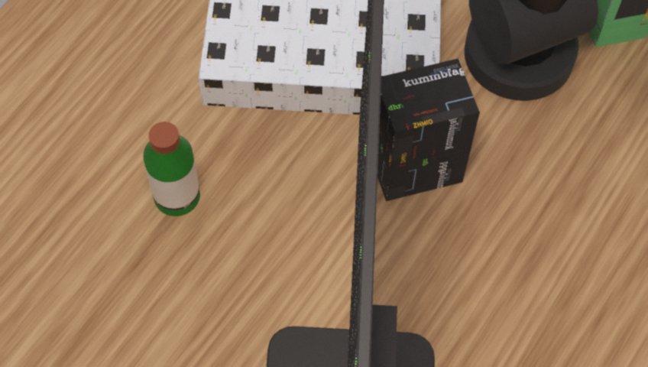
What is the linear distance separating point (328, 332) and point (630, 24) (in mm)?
506

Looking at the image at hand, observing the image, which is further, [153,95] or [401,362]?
[153,95]

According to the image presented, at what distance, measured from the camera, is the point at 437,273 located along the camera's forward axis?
124.7 cm

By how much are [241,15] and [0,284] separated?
1.298 feet

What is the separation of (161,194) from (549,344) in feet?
1.415

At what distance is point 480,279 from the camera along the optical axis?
1.245 meters

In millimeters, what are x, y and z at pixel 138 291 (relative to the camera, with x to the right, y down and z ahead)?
(-194, 113, 1234)

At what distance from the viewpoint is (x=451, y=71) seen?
118.9 cm

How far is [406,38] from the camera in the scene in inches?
51.93

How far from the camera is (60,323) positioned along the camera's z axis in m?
1.216

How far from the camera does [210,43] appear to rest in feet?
4.307

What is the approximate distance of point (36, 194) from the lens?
1.286 m

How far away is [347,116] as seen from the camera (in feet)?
4.386

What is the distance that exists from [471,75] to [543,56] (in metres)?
0.089

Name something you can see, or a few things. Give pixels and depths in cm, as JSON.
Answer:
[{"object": "bottle", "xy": [171, 170], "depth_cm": 119.1}]

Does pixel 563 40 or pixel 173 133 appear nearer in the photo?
pixel 173 133

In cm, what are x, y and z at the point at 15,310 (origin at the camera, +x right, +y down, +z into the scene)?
(-32.0, 13.2, 122.2)

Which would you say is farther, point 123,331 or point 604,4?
point 604,4
